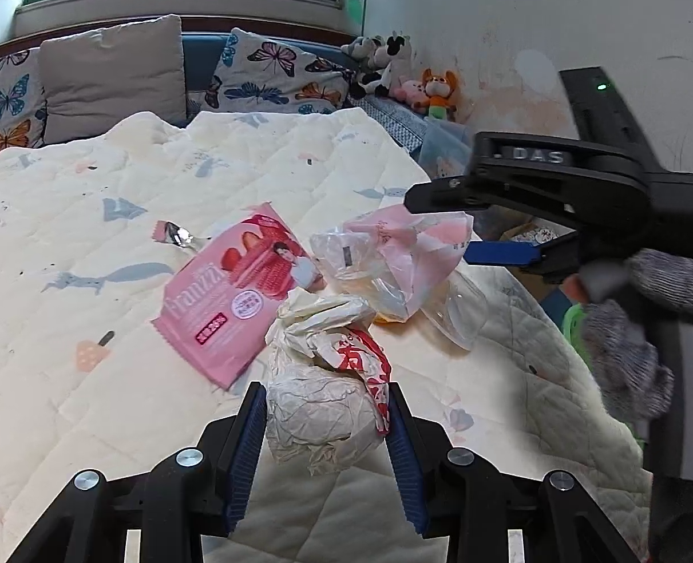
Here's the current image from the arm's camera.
1. Along the viewing direction, how far away is the cream quilt at pixel (35,372)?
Options: 298mm | 146mm | 71mm | 609mm
146mm
2. From the camera's viewpoint, is the small silver foil scrap at pixel (175,235) closer in than the grey cushion at pixel (110,75)?
Options: Yes | No
Yes
3. Estimate the distance from the camera to the spot at pixel (437,367).
Options: 659mm | 400mm | 243mm | 148mm
243mm
4. Can you tell me whether the spot at pixel (225,365) or the spot at pixel (464,461) is closer to the camera?
Options: the spot at pixel (225,365) | the spot at pixel (464,461)
the spot at pixel (464,461)
5. In terms of distance to the camera, which is greater: the spot at pixel (480,64) or the pink Franzzi snack packet at pixel (236,292)?
Options: the spot at pixel (480,64) | the pink Franzzi snack packet at pixel (236,292)
the spot at pixel (480,64)
